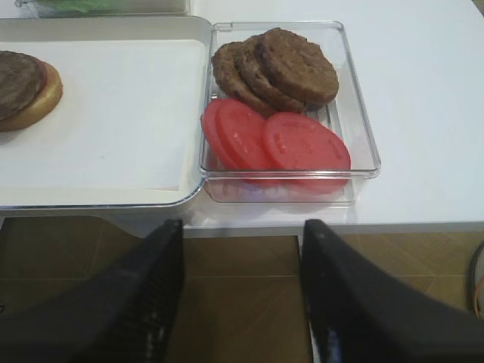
[request] In an image editor, if I drag the round brown meat patty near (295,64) horizontally until it overlaps the gripper, which direction, right or left, do I drag?
[reply] left
[request] If the camera image were accidentally flipped horizontally twice, which side of the gripper would the round brown meat patty be on, right or left?
[reply] right
